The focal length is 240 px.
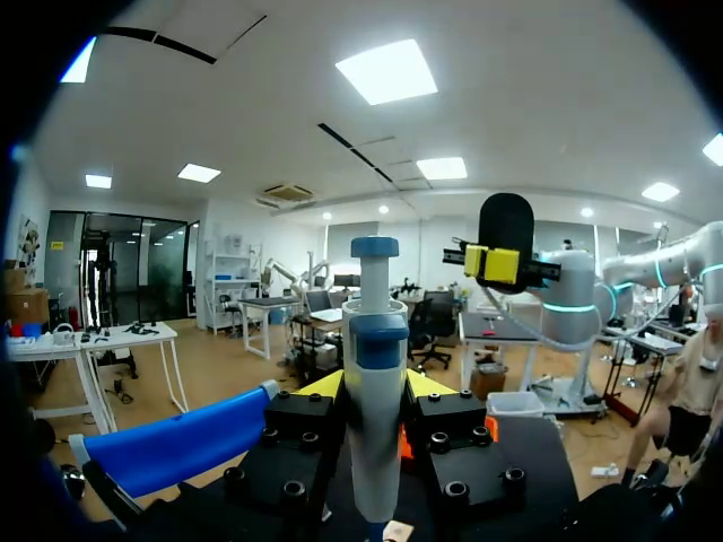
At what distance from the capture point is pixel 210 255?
391.2cm

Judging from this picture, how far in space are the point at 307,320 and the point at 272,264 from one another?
0.975 meters

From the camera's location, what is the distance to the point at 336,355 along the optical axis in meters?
2.719

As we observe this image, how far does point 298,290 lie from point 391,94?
7.477ft

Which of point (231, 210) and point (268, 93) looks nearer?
point (268, 93)

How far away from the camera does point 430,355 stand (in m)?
3.028

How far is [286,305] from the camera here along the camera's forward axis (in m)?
3.177

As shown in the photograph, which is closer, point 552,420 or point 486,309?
point 552,420

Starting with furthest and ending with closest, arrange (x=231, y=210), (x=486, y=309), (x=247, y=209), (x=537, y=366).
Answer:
(x=247, y=209)
(x=231, y=210)
(x=486, y=309)
(x=537, y=366)

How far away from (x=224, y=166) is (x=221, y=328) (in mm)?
2988

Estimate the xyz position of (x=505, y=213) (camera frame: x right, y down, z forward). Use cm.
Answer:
(14.7, -7.7, 23.1)

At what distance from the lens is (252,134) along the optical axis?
1986 mm

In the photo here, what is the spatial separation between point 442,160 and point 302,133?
5.436 feet

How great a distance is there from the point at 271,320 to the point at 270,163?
3.292m

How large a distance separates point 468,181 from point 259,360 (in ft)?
12.823

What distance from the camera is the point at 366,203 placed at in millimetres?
4383

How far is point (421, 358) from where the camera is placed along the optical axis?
313.0 cm

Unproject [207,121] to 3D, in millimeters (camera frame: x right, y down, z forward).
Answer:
(-1635, -1591, 1526)

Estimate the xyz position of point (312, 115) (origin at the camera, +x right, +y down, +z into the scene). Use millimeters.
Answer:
(-568, -1560, 1794)

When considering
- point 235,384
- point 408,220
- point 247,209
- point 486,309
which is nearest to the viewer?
point 235,384

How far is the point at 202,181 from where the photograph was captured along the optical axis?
112.54 inches

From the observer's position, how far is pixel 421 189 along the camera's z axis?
3707mm

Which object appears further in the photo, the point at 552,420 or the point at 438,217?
the point at 438,217
